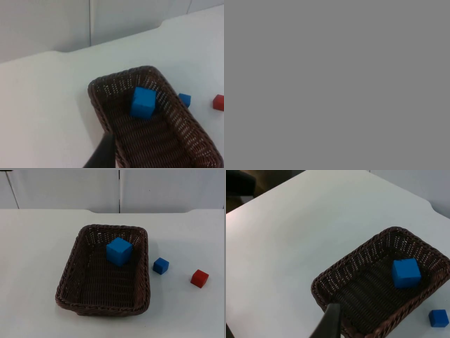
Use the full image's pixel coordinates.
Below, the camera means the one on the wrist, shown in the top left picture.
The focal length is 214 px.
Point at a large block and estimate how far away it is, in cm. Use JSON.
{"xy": [143, 102], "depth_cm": 48.0}
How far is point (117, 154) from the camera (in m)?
0.399
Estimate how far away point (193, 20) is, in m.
0.834
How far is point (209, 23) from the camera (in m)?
0.826
